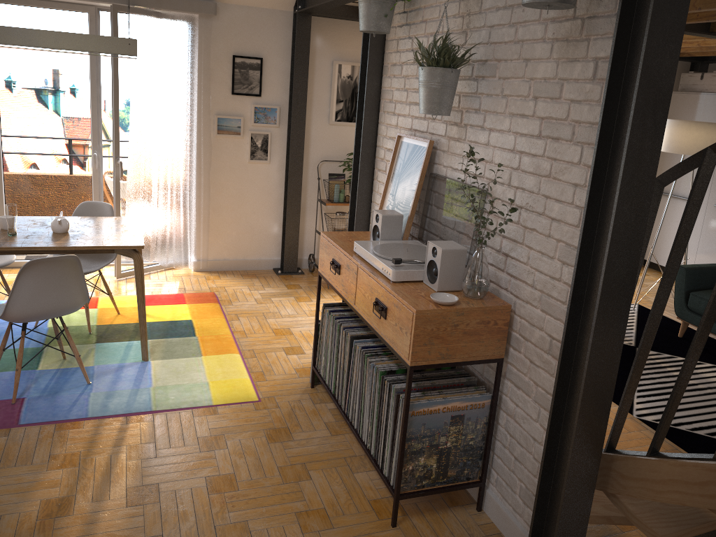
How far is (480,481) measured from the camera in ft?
8.84

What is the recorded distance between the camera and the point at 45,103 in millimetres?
5211

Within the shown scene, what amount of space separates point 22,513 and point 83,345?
5.32 ft

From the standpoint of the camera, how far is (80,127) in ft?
17.6

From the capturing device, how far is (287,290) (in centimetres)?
542

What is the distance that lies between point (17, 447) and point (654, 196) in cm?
295

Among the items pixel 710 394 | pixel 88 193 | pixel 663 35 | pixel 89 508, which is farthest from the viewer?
pixel 88 193

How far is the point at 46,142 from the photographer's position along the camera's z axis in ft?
17.3

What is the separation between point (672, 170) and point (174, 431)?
8.37ft

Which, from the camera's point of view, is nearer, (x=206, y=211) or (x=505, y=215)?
(x=505, y=215)

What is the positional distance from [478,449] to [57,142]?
4441mm

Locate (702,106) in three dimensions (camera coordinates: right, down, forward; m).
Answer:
(3.59, -1.41, 6.47)

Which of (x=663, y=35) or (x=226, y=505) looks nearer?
(x=663, y=35)

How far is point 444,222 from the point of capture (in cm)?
302

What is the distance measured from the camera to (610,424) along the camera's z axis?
141 inches

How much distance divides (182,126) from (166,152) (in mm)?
275

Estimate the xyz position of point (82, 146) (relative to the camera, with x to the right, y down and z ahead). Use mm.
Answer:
(-2401, -833, 5392)

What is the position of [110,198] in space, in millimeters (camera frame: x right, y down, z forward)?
(-2494, -442, 6232)

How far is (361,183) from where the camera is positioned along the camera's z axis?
3953mm

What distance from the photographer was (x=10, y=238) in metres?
3.61

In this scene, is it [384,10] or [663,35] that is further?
[384,10]

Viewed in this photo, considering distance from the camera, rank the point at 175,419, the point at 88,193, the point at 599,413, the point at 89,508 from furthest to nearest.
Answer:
the point at 88,193 → the point at 175,419 → the point at 89,508 → the point at 599,413

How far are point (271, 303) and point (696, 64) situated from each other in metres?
5.62
